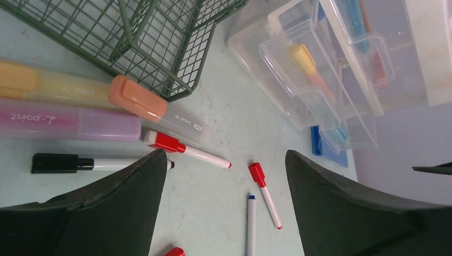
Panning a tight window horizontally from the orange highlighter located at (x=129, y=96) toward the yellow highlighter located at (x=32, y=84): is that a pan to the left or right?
Left
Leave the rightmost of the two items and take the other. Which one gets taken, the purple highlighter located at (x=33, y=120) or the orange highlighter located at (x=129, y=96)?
The purple highlighter
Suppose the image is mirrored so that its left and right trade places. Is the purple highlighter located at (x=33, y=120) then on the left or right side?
Right
